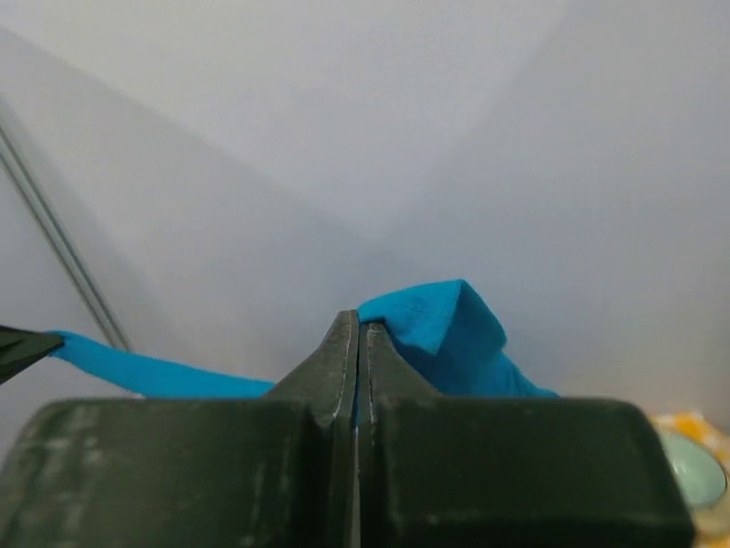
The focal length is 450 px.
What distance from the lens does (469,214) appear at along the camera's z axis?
0.63 metres

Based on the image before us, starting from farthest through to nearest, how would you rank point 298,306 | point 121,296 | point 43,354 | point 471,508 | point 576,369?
point 121,296 → point 298,306 → point 576,369 → point 43,354 → point 471,508

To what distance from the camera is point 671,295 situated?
1.992 ft

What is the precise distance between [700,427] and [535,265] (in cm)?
36.7

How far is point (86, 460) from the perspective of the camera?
32 millimetres

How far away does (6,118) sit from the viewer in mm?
765

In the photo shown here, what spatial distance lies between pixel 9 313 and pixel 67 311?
4.24 inches

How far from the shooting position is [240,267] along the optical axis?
0.79 metres

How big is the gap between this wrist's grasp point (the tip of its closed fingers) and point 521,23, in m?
0.49

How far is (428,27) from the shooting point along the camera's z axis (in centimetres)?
52.8

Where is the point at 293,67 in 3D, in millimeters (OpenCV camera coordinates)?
(-97, -273, 592)

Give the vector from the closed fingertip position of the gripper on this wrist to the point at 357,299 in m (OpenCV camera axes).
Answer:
(-0.013, 0.026, 0.603)

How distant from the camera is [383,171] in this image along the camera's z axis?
630mm

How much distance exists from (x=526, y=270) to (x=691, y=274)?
0.683ft

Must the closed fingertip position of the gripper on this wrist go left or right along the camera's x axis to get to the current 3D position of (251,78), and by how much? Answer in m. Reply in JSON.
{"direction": "left", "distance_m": 0.157}

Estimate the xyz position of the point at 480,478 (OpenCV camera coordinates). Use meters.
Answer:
(0.008, 0.014, 0.031)

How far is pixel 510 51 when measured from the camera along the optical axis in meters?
0.52

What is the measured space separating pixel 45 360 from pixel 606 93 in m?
1.02

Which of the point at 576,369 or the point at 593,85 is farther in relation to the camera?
the point at 576,369

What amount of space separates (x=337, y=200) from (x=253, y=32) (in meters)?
0.25

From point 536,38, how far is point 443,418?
57.6 centimetres

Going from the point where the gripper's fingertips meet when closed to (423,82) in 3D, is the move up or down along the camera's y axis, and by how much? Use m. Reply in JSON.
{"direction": "up", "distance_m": 0.257}

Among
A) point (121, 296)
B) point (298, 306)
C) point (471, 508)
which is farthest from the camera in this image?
point (121, 296)

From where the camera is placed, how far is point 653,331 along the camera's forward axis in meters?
0.64

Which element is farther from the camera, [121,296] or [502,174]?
[121,296]

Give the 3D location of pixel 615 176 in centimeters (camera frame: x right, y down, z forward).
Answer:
(31.0, -12.1, 55.2)

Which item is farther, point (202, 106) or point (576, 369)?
point (576, 369)
